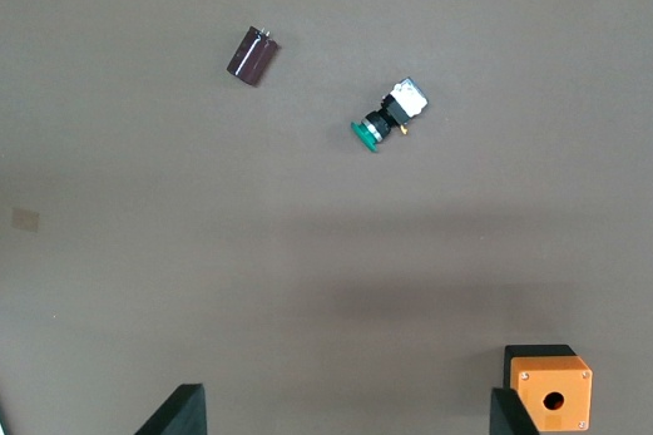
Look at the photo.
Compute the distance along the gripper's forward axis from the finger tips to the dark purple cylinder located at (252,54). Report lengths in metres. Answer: 0.343 m.
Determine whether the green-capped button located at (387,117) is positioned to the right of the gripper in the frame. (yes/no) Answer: Yes.
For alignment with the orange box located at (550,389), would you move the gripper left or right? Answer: Right.
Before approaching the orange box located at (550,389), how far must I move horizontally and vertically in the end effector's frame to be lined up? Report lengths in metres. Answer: 0.188 m right, 0.154 m down.
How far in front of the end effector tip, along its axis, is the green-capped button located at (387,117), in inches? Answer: 13.7 in.
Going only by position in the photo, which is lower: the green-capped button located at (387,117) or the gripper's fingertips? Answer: The gripper's fingertips.
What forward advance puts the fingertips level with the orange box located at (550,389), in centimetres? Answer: 32.3 cm.
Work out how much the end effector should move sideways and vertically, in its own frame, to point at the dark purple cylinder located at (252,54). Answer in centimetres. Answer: 11.7 cm left, 18.8 cm up.
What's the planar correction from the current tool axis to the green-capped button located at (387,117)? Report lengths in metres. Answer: 0.018 m right, 0.126 m up.
